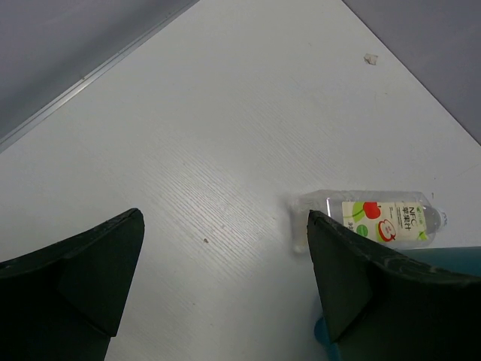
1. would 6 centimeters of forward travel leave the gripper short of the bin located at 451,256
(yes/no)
no
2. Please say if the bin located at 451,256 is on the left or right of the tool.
right
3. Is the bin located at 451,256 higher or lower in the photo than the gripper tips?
lower
